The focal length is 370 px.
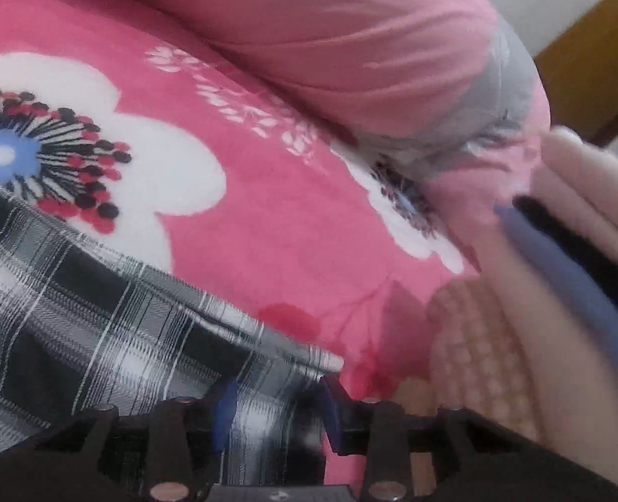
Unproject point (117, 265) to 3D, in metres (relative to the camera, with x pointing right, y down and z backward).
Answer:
(-0.082, 0.005, -0.147)

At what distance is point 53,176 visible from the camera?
14.9 centimetres

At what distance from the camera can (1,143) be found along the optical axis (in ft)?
0.452

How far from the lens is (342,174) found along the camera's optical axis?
0.359m

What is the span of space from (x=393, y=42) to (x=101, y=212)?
293 mm

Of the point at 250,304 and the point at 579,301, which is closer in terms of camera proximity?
the point at 579,301

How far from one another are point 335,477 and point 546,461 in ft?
0.395

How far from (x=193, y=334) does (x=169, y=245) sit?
1.91 inches

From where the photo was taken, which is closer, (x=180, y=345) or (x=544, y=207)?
(x=180, y=345)

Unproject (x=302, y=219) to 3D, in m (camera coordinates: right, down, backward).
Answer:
(-0.004, -0.023, -0.266)

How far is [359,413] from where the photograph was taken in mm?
93

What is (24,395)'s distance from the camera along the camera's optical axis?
89 mm

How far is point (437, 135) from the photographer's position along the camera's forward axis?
39.0cm

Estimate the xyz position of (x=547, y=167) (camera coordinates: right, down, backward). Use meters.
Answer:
(0.136, -0.051, -0.178)

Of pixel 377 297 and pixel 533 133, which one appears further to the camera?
pixel 533 133

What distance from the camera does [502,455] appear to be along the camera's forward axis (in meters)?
0.061

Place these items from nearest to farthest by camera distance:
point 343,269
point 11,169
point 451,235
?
point 11,169
point 343,269
point 451,235

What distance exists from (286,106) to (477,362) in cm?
30.8

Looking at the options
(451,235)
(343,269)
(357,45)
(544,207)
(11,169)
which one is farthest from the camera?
(451,235)

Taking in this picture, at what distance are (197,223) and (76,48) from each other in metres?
0.194

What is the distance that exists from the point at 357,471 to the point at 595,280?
142 millimetres

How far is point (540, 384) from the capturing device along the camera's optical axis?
0.398 feet

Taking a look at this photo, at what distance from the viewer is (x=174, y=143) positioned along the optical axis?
22.4 centimetres
